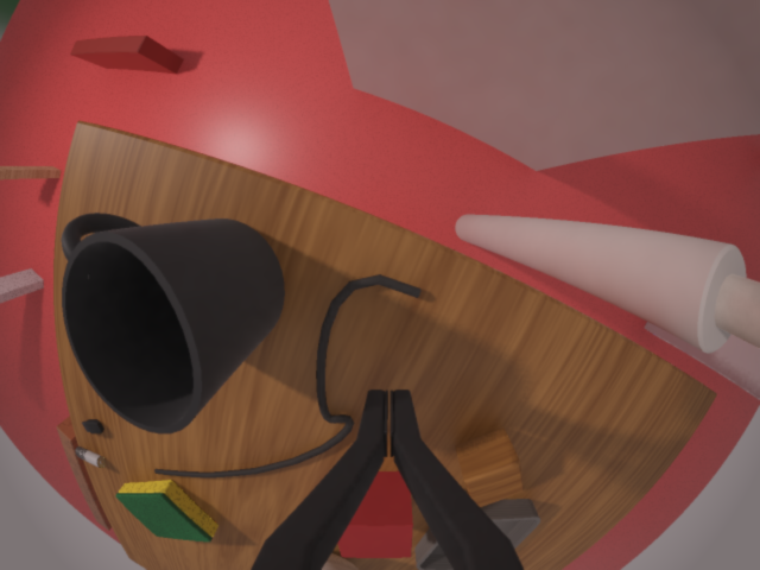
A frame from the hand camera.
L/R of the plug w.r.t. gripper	left
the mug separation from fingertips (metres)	0.126
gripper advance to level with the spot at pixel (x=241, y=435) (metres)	0.040
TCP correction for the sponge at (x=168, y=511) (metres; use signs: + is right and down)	-0.199, +0.168
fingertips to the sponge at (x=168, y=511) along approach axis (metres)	0.015
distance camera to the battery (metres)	0.192
